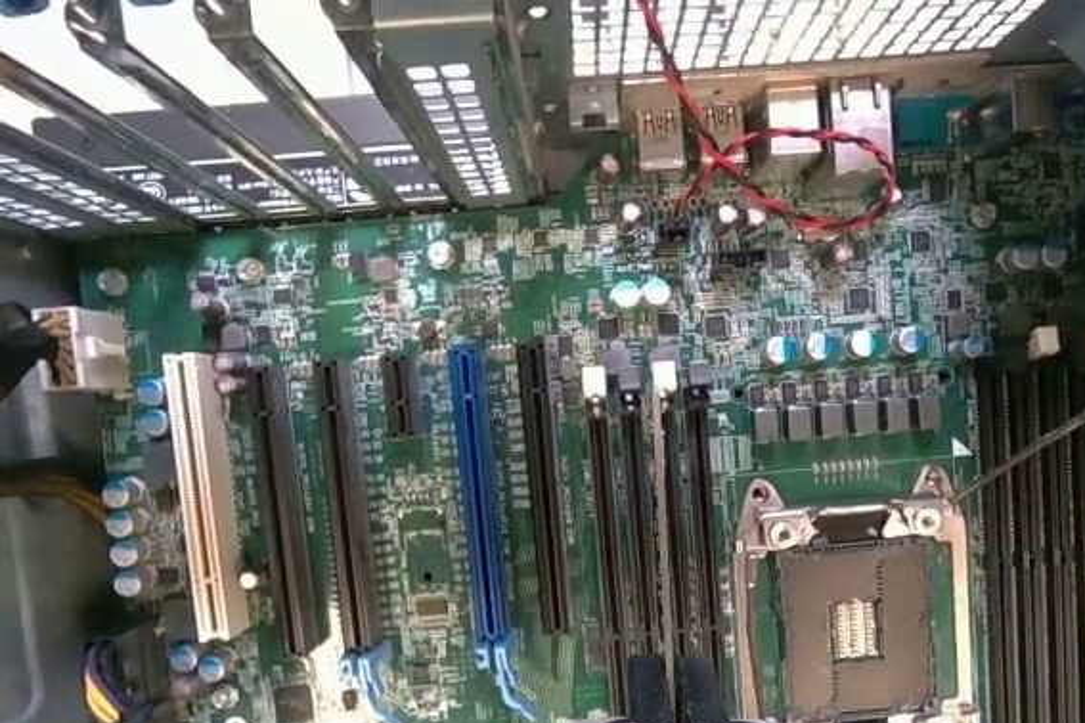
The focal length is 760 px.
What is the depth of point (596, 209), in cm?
23.4
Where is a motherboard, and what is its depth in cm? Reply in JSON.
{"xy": [444, 463], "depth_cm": 23.8}
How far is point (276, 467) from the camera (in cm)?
23.0
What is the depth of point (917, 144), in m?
0.234
